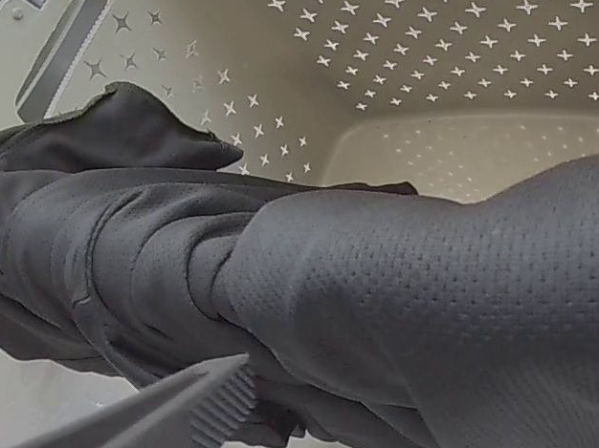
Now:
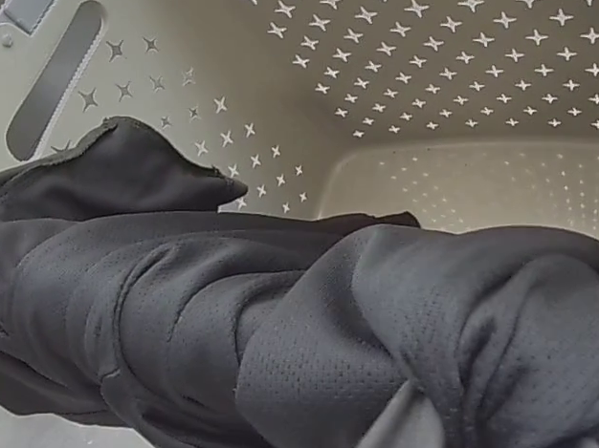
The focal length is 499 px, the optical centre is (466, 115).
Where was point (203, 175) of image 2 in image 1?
[199, 138]
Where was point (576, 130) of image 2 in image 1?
[574, 102]
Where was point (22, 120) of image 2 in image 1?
[33, 94]
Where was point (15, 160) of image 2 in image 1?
[22, 122]
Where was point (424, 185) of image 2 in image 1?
[428, 159]
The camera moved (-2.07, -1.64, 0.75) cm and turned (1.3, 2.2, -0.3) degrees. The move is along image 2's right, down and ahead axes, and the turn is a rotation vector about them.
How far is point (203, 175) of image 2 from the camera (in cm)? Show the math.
In image 1: (199, 138)
Lens distortion: too large to triangulate
Depth ≈ 28.1 cm
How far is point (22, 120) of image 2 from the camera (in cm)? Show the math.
In image 1: (33, 94)
Lens distortion: too large to triangulate
Depth ≈ 23.3 cm
